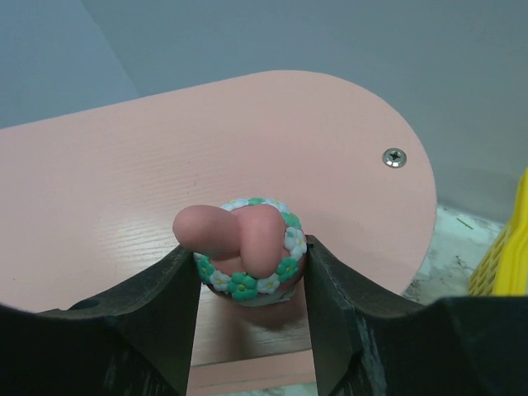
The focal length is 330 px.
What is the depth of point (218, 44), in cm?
48.5
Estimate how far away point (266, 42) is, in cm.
44.0
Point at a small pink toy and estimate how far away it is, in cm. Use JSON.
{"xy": [246, 242], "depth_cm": 10.7}
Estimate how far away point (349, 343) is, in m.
0.06
